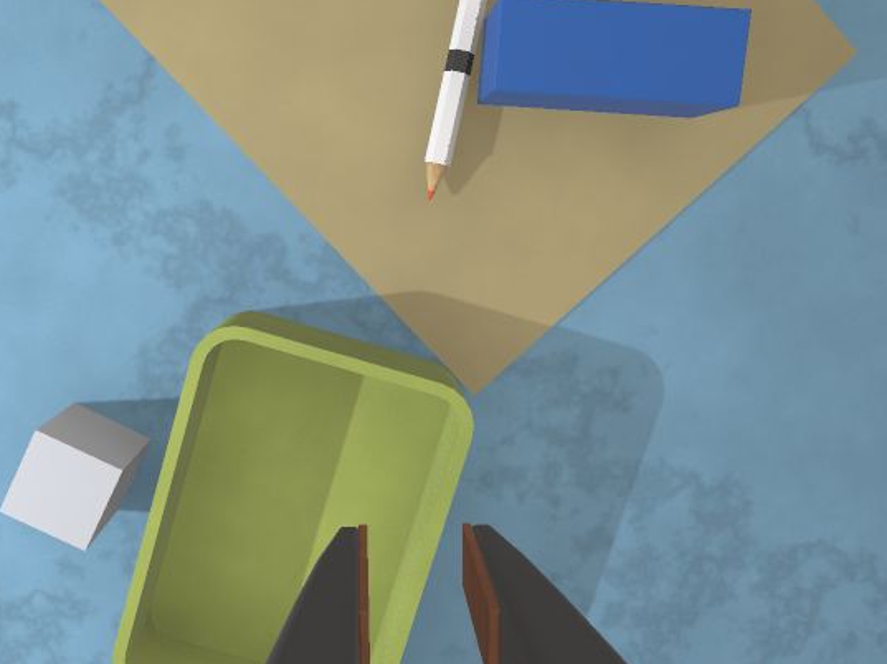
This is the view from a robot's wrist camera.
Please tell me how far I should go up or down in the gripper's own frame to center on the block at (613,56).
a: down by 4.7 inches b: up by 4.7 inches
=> b: up by 4.7 inches
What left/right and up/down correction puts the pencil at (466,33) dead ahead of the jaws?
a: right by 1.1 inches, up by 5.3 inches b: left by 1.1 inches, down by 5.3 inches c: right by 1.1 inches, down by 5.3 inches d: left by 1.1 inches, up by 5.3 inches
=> a: right by 1.1 inches, up by 5.3 inches
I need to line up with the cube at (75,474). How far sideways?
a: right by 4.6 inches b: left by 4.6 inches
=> b: left by 4.6 inches
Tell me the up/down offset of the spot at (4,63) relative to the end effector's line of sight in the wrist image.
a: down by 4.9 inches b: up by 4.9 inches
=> b: up by 4.9 inches
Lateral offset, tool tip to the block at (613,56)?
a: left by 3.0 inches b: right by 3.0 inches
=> b: right by 3.0 inches
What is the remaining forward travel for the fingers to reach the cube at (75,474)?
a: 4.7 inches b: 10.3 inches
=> a: 4.7 inches
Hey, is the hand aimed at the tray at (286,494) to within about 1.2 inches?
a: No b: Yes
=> a: No
